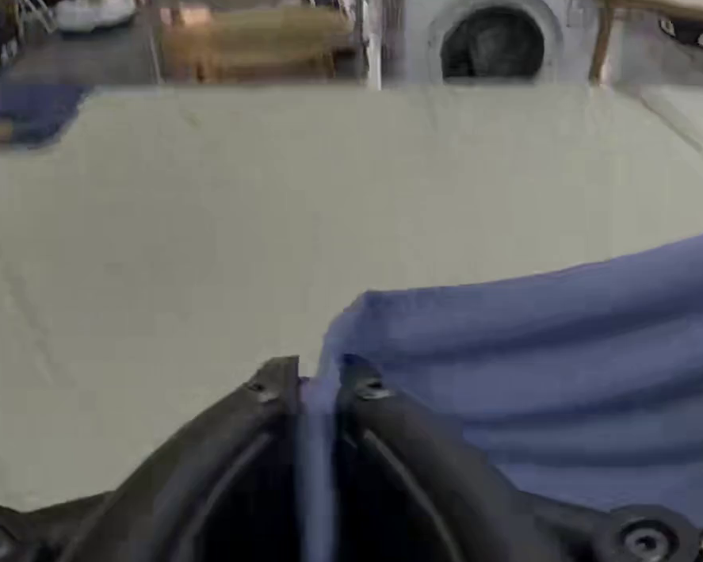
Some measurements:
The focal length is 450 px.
Camera distance of pixel (457, 272)? Roughly is fine. Tell me briefly.
Answer:
51 cm.
Seen from the camera, which is farther off, pixel (291, 169) or pixel (522, 265)? Tell me briefly.
Answer:
I'd go with pixel (291, 169).
Guess how far pixel (29, 114) is from the lens. Roughly is fine. Tell me briefly.
Answer:
Around 67 cm.
Guess how far pixel (363, 101) is from the lens. Roughly is fine. Tell me briefly.
Answer:
80 cm from the camera.
Camera-wise, pixel (143, 202) or pixel (173, 339), which is closer? Tell me briefly.
Answer:
Pixel (173, 339) is the nearer one.
Measure how far pixel (29, 114) and pixel (457, 272) are from each other. Roughly is fine. Tell me briefly.
Answer:
They're about 80 cm apart.
What distance separates pixel (143, 202) from pixel (291, 169)? Roughly is fine. Tell me briefly.
Answer:
~22 cm
